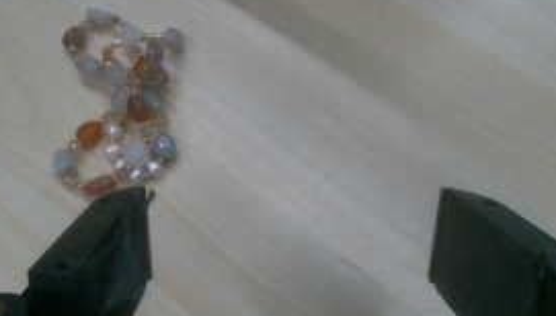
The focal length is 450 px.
**How far into the scene is the spot at (x=466, y=271), counting from the camera in centimetres?**
8.7

**Please estimate how far the spot at (x=347, y=1) lies from the spot at (x=27, y=11). In centimetres, please.**
12.8

**Estimate the camera's range to the spot at (x=81, y=251). In centimetres, please.**
6.7

**How far away does the spot at (x=470, y=142) sit from the point where this was shot in centimetres?**
15.1

**The spot at (x=347, y=1) — depth in centimetres?**
17.7

**How far into the scene is the spot at (x=288, y=79), counting from the camera in centimetres?**
16.2

**I want to know how far the spot at (x=466, y=271) is from the spot at (x=522, y=95). In centimetres, please.**
9.7

